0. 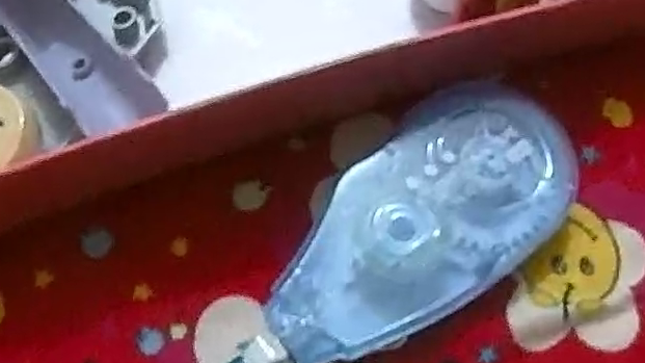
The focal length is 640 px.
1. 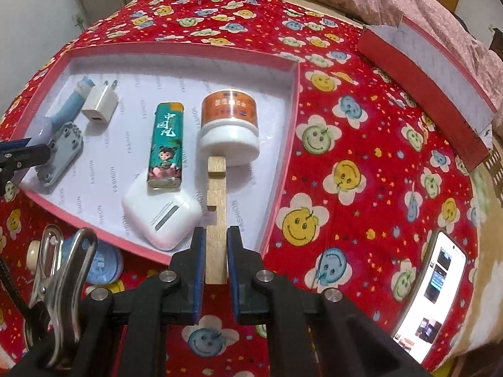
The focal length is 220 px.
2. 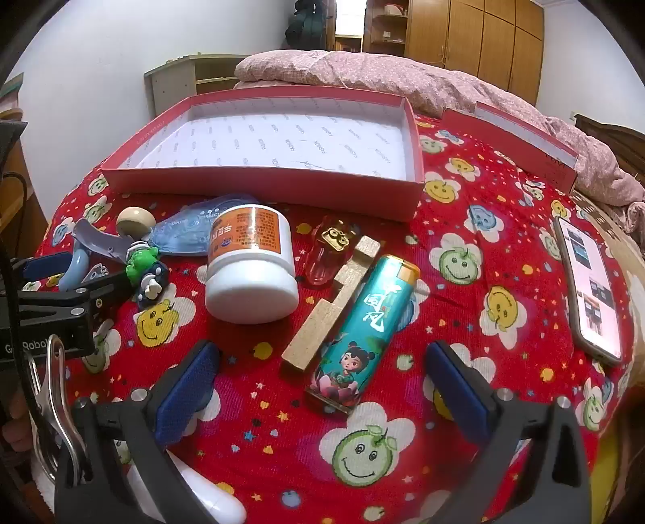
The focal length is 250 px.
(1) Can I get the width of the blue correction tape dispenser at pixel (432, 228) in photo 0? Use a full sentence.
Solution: The blue correction tape dispenser at pixel (432, 228) in photo 0 measures 37 mm across.
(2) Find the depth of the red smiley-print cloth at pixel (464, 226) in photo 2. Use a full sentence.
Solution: As far as I can tell, the red smiley-print cloth at pixel (464, 226) in photo 2 is 154 mm from the camera.
